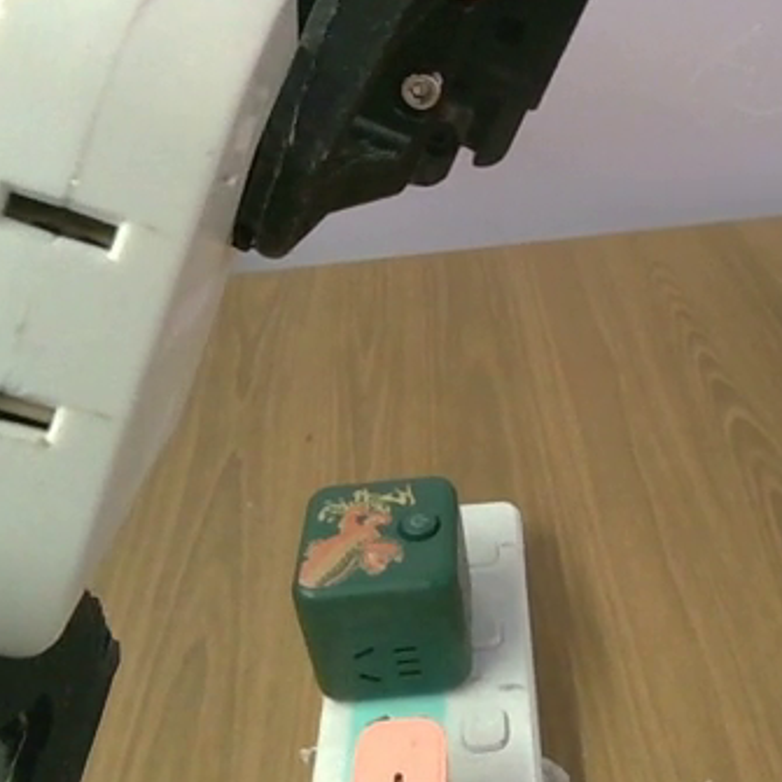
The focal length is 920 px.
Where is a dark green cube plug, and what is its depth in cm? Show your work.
Location: (379, 573)
Opposite edges: (371, 483), (392, 694)
Apparent size = sqrt((392 - 371)^2 + (694 - 483)^2) = 212 px
Real size ≈ 7.5 cm
Distance from the camera = focal length * real size / apparent size = 920 * 7.5 / 212 = 32.5 cm
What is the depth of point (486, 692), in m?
0.333
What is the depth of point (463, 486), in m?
0.471
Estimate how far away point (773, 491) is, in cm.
45.8
